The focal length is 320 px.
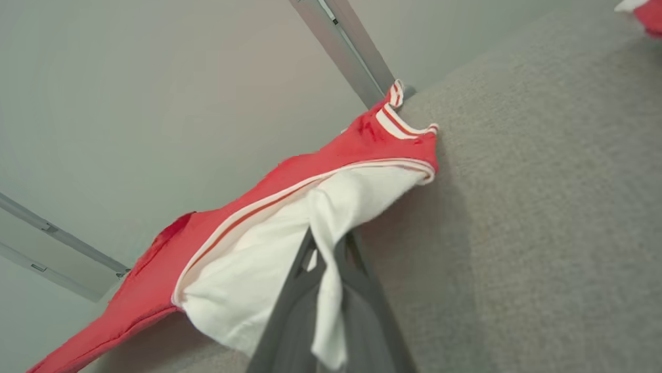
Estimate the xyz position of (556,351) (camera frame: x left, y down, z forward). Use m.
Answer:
(-0.081, 0.059, 0.114)

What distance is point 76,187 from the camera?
0.829 meters

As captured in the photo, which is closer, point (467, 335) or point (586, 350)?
point (586, 350)

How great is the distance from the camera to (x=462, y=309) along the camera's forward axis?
143 mm

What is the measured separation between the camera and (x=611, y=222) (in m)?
0.131

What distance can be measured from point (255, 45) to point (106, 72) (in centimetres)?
31.6

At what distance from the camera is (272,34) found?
57.6 centimetres

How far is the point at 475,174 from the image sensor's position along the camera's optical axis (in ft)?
0.627

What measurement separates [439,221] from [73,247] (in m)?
1.203

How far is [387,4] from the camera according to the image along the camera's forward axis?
21.37 inches

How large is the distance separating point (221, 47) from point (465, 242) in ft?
1.896

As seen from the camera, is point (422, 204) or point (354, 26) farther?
point (354, 26)

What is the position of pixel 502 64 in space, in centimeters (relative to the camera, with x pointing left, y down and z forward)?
(-13.1, -9.3, 25.5)

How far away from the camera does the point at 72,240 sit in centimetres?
97.1

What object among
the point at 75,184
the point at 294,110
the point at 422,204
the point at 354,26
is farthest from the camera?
the point at 75,184

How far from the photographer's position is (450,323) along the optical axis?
14.2 centimetres

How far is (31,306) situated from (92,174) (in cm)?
43.2

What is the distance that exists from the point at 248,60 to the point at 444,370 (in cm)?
59.9

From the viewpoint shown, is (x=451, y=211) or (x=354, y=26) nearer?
(x=451, y=211)

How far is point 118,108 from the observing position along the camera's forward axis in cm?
67.9

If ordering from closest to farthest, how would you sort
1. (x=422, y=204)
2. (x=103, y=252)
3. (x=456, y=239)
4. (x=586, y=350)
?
(x=586, y=350) → (x=456, y=239) → (x=422, y=204) → (x=103, y=252)

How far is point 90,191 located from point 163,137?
319mm

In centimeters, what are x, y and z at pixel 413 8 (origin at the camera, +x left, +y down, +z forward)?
(-13.4, -29.1, 54.4)
